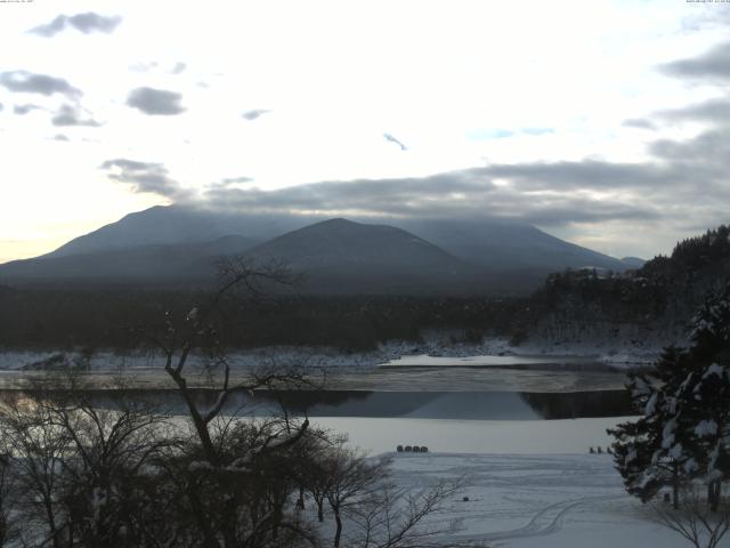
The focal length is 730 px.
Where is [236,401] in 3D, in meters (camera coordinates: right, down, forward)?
(-6.53, 6.47, 37.28)

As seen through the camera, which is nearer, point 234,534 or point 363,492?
point 234,534

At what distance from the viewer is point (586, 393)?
1784 inches

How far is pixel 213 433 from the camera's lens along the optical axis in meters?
20.4

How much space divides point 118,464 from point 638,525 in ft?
50.9

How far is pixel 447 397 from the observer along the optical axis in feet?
147

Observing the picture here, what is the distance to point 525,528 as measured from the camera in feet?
63.9

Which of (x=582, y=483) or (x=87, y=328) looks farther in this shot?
(x=87, y=328)

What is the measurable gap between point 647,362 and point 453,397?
29.9 m

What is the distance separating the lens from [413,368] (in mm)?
65125

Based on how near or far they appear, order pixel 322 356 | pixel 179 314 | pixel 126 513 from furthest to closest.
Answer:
pixel 322 356, pixel 179 314, pixel 126 513

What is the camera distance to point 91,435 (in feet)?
40.6

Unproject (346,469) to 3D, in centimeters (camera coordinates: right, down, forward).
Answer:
(-50, 517, 1936)

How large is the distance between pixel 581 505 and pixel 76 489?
1702cm

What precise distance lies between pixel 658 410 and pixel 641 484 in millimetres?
2119

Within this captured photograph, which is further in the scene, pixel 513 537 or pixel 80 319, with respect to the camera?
pixel 80 319

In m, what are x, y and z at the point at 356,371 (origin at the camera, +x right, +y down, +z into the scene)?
(-0.73, 8.35, 62.75)

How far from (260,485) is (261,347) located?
63.4 metres

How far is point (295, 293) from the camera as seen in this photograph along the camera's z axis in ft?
23.8

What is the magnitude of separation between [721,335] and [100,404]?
24566 mm

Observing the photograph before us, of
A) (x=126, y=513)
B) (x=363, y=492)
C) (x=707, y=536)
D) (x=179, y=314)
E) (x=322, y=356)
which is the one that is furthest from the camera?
(x=322, y=356)

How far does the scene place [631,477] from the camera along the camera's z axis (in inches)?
803

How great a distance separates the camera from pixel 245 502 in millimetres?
6859
